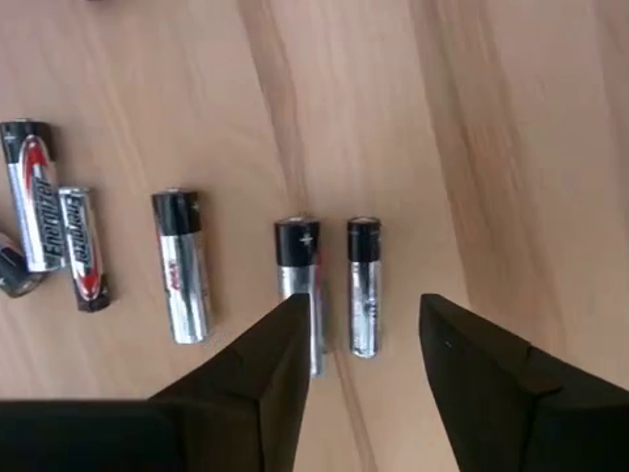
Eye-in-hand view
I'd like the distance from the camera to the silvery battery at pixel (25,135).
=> In this image, the depth of the silvery battery at pixel (25,135) is roughly 0.133 m.
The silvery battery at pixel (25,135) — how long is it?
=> The longest side of the silvery battery at pixel (25,135) is approximately 0.049 m.
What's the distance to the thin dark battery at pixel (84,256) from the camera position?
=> The camera sees the thin dark battery at pixel (84,256) at a depth of 0.142 m.
